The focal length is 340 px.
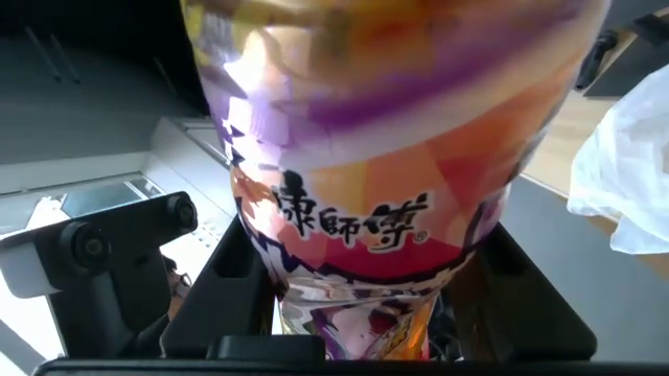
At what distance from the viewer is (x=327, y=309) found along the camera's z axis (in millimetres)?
83

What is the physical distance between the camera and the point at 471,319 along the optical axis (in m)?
0.085

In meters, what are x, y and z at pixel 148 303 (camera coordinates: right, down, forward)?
(-0.110, 0.069, 0.204)

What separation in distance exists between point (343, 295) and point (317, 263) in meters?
0.012

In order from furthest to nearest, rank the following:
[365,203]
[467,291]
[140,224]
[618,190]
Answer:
[618,190] > [140,224] > [467,291] > [365,203]

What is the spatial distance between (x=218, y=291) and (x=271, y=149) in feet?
0.128

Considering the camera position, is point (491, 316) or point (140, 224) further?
point (140, 224)

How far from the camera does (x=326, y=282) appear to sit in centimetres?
7.6

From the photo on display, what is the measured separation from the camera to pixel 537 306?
0.072 metres

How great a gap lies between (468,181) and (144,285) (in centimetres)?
20.5

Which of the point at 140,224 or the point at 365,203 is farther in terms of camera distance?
the point at 140,224

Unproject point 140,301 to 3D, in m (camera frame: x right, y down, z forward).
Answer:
(-0.112, 0.066, 0.200)

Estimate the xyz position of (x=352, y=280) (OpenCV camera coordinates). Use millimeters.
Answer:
(5, 20, 75)

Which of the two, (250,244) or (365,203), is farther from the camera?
(250,244)

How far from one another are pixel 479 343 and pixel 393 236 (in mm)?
38

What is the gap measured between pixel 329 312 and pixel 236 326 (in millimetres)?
24

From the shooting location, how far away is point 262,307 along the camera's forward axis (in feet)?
0.261

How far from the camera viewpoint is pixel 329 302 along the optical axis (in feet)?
0.266

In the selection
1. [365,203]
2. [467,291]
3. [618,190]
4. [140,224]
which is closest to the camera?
[365,203]

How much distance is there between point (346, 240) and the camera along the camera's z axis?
0.219 ft

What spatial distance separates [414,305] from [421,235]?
0.087 ft

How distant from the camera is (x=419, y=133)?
0.053 metres

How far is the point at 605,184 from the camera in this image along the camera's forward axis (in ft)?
1.154
